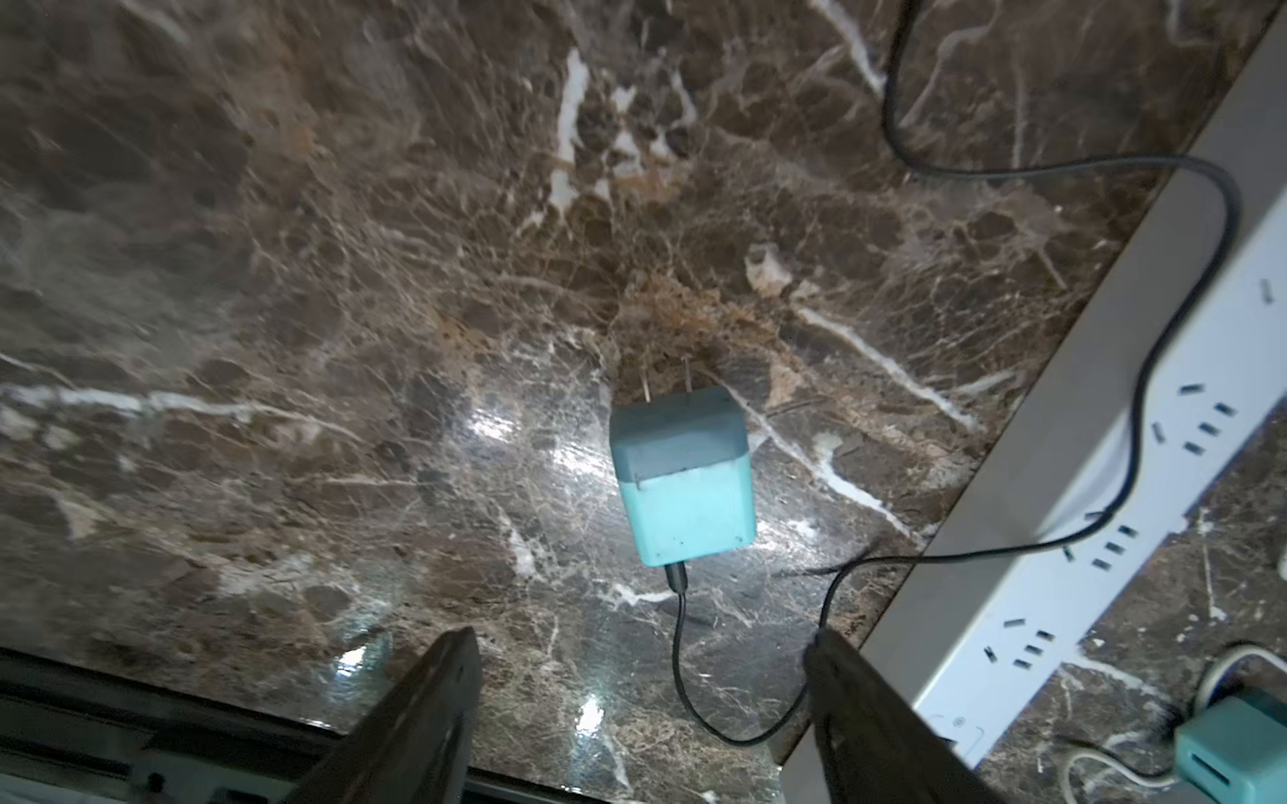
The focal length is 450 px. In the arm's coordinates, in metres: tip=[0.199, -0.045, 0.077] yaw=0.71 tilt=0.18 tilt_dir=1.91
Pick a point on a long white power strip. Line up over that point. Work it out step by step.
Long white power strip: at (981, 626)
Spot straight below the gripper: (628, 525)
Error right in the picture ≈ 0.118 m
Error up in the picture ≈ -0.038 m
Picture right, in the arm's axes = (cos(yaw), sin(yaw)) = (cos(0.71), sin(0.71)) = (0.758, 0.652)
Picture up, in the arm's axes = (-sin(yaw), cos(yaw)) = (-0.652, 0.758)
Move = error right * picture right + error up * picture up = 0.118 * (0.758, 0.652) + (-0.038) * (-0.652, 0.758) = (0.114, 0.048) m
Goal = tip + move = (0.199, -0.045) + (0.114, 0.048) = (0.313, 0.003) m
Distance to move = sqrt(0.114^2 + 0.048^2) = 0.124 m
Lined up before the move (within 0.02 m)? 0.124 >= 0.02, so no
